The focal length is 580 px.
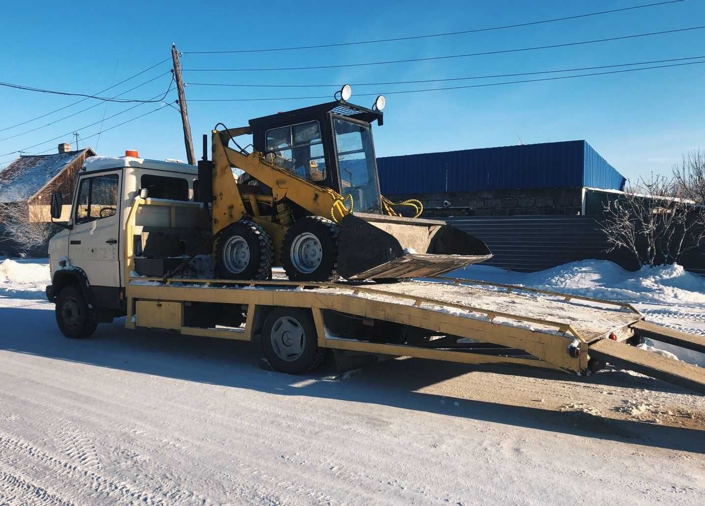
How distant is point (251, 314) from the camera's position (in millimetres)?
6898

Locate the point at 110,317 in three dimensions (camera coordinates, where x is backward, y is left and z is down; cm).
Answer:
(-912, 380, 102)

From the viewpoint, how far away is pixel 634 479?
151 inches

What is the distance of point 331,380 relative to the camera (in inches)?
253

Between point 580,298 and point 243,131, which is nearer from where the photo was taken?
point 580,298

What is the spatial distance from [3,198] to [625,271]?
36.2 meters

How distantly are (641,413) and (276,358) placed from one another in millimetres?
3852

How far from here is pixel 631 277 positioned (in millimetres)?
15523

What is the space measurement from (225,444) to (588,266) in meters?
14.2

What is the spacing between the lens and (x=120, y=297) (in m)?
8.51

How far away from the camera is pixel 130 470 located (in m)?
4.00

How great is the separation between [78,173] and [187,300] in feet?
11.1

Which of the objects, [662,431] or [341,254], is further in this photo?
[341,254]

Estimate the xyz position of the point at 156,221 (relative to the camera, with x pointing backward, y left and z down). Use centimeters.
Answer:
(-881, 298, -49)

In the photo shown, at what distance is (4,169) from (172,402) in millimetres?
43301

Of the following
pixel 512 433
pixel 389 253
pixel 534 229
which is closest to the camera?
pixel 512 433

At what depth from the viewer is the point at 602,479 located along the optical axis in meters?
3.82

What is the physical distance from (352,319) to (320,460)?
2.43 m

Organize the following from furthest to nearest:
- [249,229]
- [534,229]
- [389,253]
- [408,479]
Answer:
[534,229] → [249,229] → [389,253] → [408,479]

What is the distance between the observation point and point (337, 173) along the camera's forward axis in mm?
7531

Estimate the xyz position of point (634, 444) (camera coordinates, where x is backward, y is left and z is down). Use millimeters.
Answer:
(-4539, -2204, 1500)

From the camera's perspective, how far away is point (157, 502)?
11.6ft
